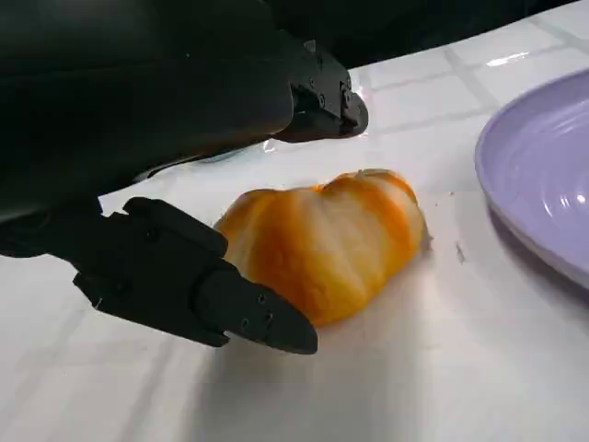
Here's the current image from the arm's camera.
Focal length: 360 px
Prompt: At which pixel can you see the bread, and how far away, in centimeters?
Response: (x=324, y=241), 13.9 cm

